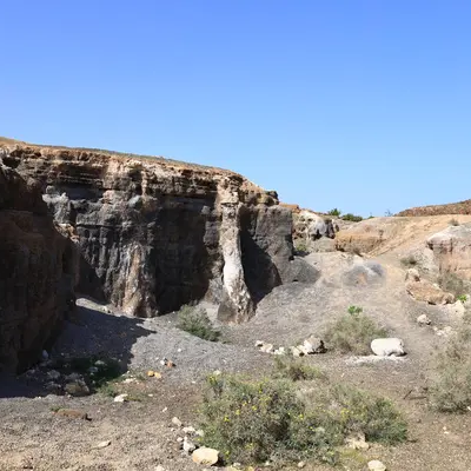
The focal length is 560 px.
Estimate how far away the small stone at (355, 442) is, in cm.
808.6
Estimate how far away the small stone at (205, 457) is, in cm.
730.9
